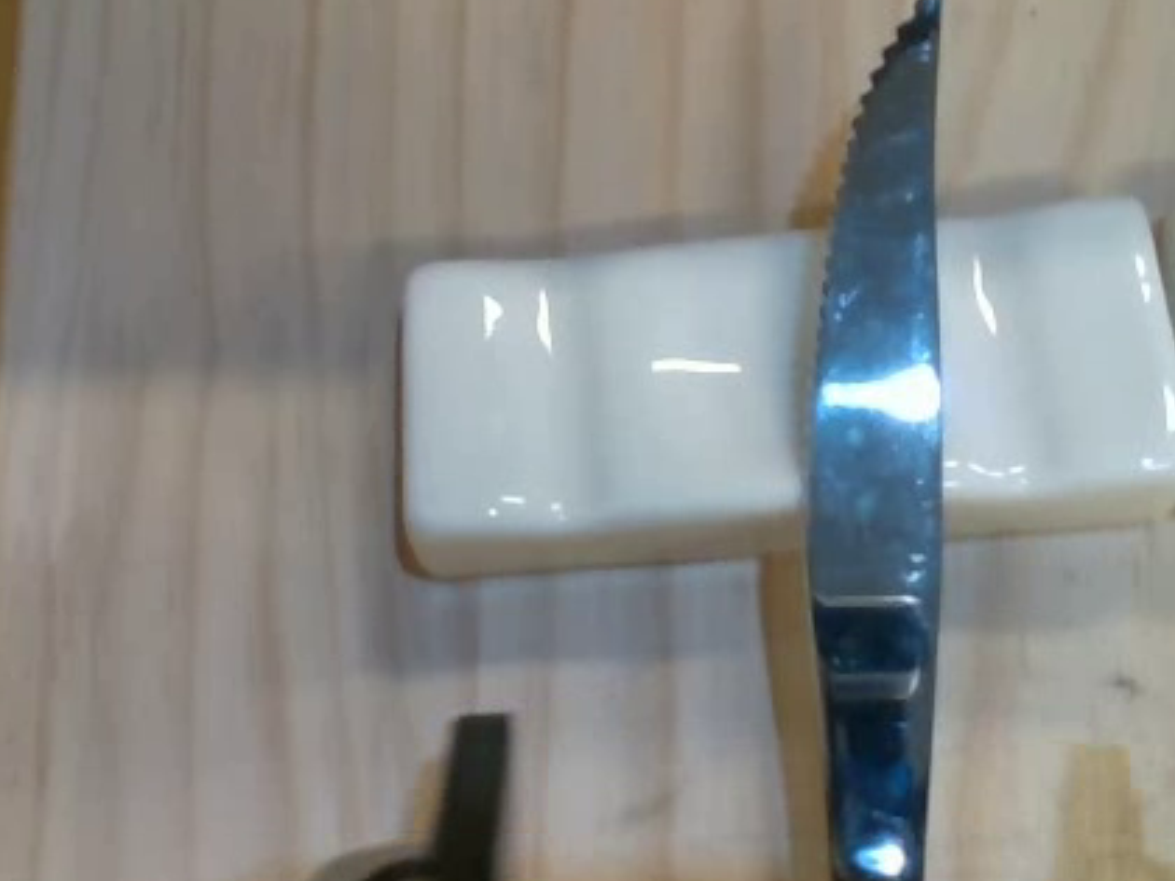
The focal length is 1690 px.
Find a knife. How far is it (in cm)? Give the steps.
Position in the image: (874, 440)
Edge pixels: (809, 511), (941, 511)
Size in the image = 941 - 809 = 132 px
Actual size ~ 1.7 cm
Distance from the camera = focal length * actual size / size in the image = 1690 * 1.7 / 132 = 21.8 cm
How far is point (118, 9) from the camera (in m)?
0.269
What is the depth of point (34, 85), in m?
0.267
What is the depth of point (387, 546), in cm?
24.9
